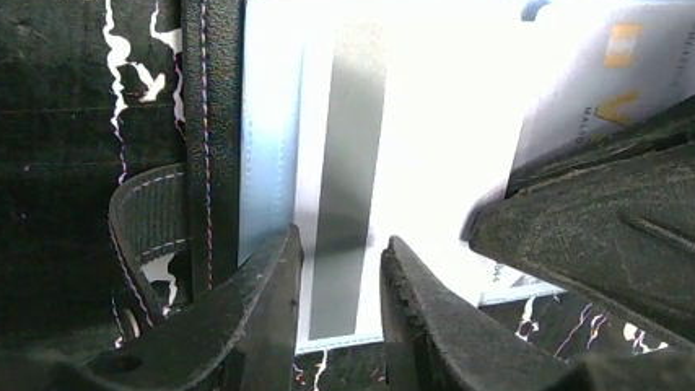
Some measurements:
Q: How far past the fingertips, in the pointing direction, is the white credit card at pixel (397, 98) in metres?
A: 0.02 m.
Q: Do we move right or left to line up with the white credit card at pixel (397, 98)?
A: Right.
